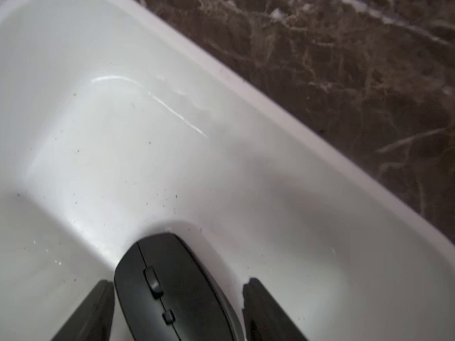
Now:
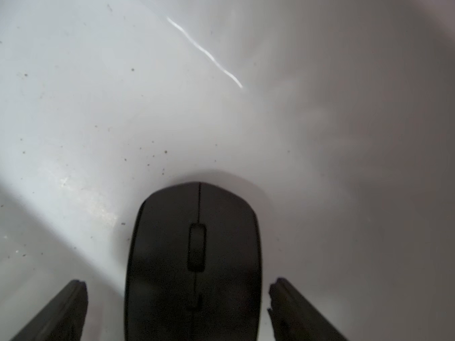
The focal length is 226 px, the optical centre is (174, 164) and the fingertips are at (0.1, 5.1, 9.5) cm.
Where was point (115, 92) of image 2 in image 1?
[138, 158]
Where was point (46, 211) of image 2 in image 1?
[91, 244]
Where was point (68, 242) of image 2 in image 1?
[107, 268]
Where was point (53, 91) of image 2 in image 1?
[96, 160]
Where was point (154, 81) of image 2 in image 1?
[164, 149]
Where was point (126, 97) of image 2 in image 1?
[145, 160]
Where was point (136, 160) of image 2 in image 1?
[154, 203]
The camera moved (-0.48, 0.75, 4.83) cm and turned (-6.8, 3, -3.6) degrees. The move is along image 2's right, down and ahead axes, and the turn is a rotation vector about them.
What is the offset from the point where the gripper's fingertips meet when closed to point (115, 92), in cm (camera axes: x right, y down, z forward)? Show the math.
Match in image 1: (138, 158)
Lens distortion: small, but non-square pixels can throw off triangulation
Depth by eye ≈ 10.9 cm
Right of the camera ≈ -2.9 cm
Down from the camera ≈ -3.2 cm
From the fingertips = (right, down, depth) - fingertips = (-2.9, -3.2, 10.9) - (0.1, 5.1, 9.5) = (-3.0, -8.3, 1.4) cm
If I closed now, would that point be between the fingertips? no
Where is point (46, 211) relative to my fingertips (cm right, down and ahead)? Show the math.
Match in image 1: (91, 244)
Lens distortion: small
With the camera's turn undone = (91, 244) rotated by (6.8, -3, 3.6) degrees = (76, 211)
Disparity in x = 76 - 46 = 30 px
Pixels from centre = 76 - 174 = -98 px
Depth = (focal length * move right - pixels from centre * move ahead) / disparity = (226 * (-0.48) - (-98) * 4.83) / 30 = (-108.48 - (-473.34)) / 30 = 364.86 / 30 = 12.2 cm
Right of the camera = (x - centre x) * depth / focal length = (46 - 174) * 12.2 / 226 = -6.9 cm
Down from the camera = (y - centre y) * depth / focal length = (211 - 164) * 12.2 / 226 = 2.5 cm
From the fingertips = (right, down, depth) - fingertips = (-6.9, 2.5, 12.2) - (0.1, 5.1, 9.5) = (-7.0, -2.6, 2.7) cm
If I closed now, would that point be between the fingertips? no
